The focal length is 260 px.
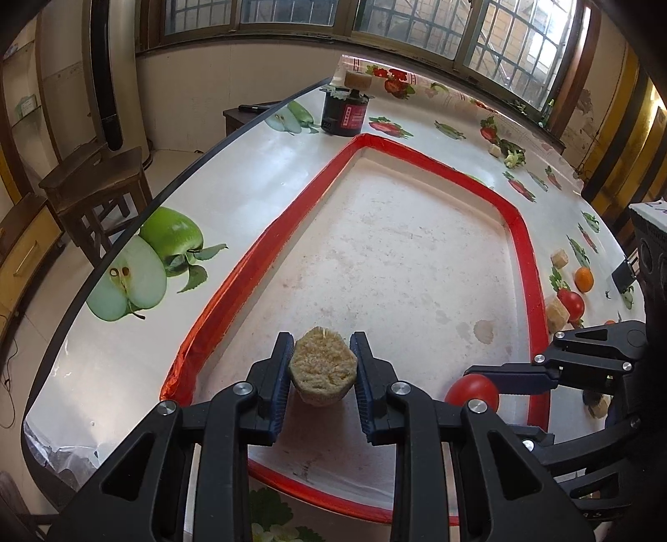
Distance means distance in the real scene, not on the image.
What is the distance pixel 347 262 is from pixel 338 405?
0.094m

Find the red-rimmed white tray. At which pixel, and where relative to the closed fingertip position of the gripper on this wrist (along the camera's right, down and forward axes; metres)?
(254, 267), offset (-0.035, -0.038, 0.005)

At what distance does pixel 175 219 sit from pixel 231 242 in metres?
0.045

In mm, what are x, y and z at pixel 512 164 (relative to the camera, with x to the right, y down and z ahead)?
(402, -229, 392)

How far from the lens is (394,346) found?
0.468ft

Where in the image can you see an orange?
(584, 278)

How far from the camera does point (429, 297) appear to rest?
0.168 meters

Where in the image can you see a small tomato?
(572, 302)

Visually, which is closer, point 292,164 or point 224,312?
point 224,312

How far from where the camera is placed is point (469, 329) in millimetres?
157

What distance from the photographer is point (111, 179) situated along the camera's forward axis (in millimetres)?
631

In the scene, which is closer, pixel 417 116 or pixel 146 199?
pixel 417 116

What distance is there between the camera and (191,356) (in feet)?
0.324

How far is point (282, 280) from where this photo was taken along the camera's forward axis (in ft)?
0.520

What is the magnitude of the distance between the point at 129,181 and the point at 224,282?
86.9cm

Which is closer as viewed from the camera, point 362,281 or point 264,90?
point 362,281

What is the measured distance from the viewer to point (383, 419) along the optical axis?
6.9cm

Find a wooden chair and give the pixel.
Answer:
(96,184)

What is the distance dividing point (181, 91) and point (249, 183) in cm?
170.4

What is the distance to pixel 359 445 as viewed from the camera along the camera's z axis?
10.7cm

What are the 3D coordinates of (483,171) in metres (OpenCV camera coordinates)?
(0.270, -0.168, 0.339)

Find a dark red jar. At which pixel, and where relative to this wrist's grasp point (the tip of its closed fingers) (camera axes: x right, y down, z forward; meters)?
(346, 115), offset (0.034, -0.237, 0.153)
